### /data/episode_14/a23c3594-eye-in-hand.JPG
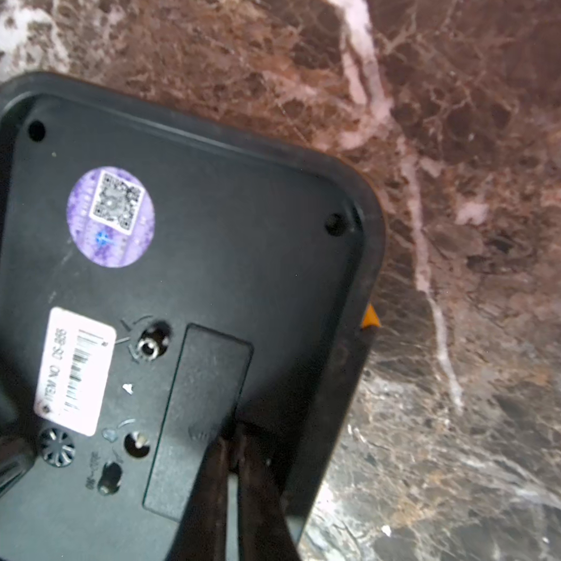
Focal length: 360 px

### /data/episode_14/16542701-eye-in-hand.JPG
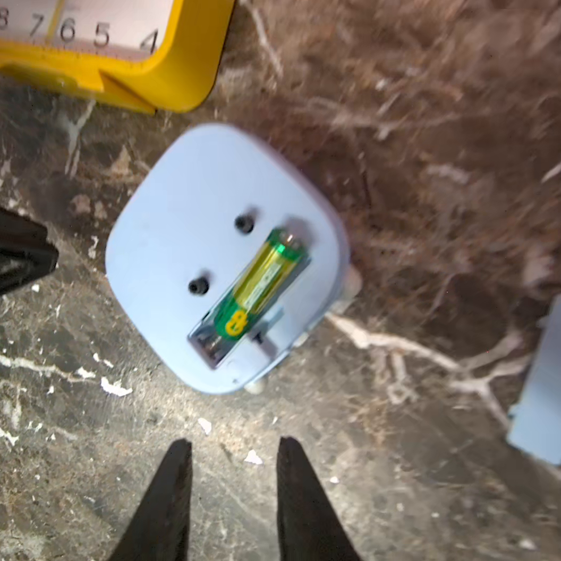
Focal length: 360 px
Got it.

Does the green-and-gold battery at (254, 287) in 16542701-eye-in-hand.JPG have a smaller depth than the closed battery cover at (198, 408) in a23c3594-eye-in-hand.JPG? no
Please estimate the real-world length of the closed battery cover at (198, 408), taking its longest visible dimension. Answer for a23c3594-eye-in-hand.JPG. 5 cm
